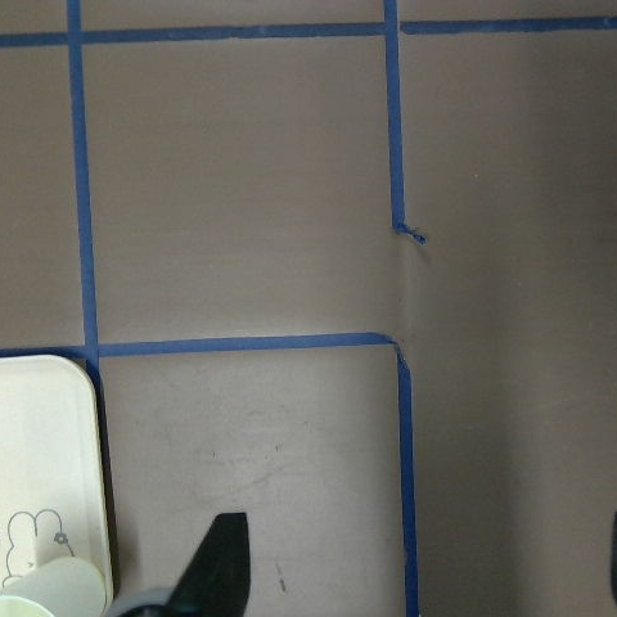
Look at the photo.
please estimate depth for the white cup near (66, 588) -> 416 millimetres
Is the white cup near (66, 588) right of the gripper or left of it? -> left
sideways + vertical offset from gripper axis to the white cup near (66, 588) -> 241 millimetres to the left, 165 millimetres down
